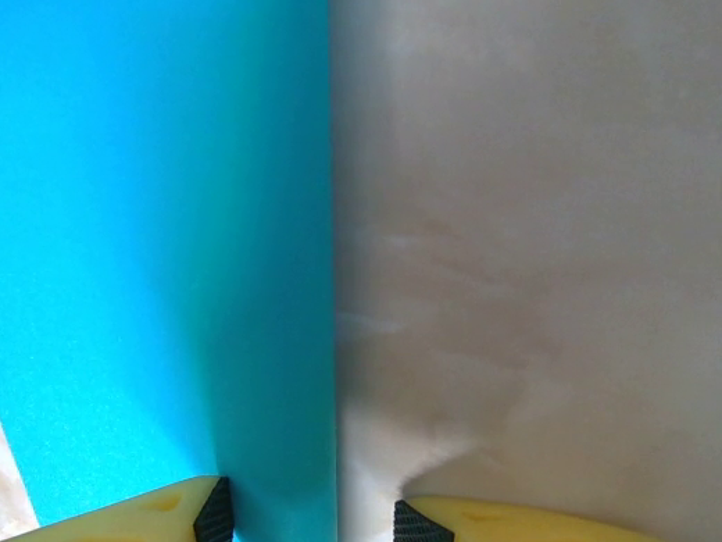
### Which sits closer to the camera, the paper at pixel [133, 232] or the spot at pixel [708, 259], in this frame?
the spot at pixel [708, 259]

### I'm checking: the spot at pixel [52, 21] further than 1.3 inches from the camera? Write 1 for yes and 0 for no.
1

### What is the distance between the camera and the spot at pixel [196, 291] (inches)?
3.1 inches

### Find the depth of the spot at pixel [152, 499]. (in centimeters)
7.7 centimeters

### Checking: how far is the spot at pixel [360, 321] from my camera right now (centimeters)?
7.1 centimeters

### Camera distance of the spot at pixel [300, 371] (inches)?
3.0 inches

